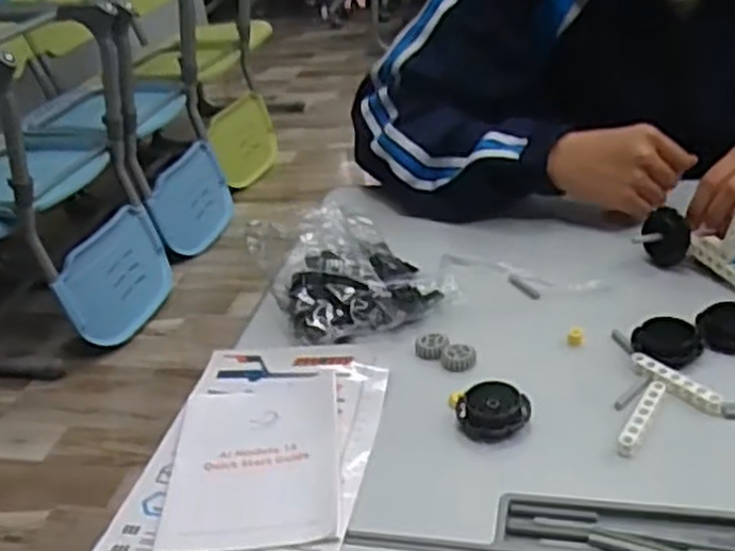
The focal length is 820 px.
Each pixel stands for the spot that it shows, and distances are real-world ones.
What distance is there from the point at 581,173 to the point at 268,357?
32.4 centimetres

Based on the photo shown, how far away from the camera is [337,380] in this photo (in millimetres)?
587

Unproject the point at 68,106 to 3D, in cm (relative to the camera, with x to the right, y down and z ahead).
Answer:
(-70.9, -40.0, 192.2)

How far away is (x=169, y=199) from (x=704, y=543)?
5.321 feet

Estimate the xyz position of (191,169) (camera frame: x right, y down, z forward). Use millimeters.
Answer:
(-428, -258, 1983)

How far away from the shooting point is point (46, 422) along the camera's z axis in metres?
1.48

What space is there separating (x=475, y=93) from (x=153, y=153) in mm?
1675

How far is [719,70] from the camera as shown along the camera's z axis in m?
0.83

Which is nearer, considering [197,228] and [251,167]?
[197,228]

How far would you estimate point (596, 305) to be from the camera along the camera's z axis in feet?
2.09

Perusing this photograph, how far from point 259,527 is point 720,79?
0.65 meters

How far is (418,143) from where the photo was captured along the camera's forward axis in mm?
786

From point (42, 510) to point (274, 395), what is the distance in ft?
3.19

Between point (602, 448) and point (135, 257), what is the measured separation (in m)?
1.41

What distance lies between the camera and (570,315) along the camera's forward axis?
24.82 inches

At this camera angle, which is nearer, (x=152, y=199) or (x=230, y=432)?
(x=230, y=432)

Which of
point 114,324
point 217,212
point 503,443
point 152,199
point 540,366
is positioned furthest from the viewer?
point 217,212

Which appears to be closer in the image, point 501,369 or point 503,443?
point 503,443

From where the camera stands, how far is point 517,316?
25.07 inches

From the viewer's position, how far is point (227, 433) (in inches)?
21.74

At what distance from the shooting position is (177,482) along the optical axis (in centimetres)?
51.8

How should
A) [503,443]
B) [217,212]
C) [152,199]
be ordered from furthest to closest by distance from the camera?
[217,212], [152,199], [503,443]

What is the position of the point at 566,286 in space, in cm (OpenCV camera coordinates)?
(16.0, 0.9, 66.2)
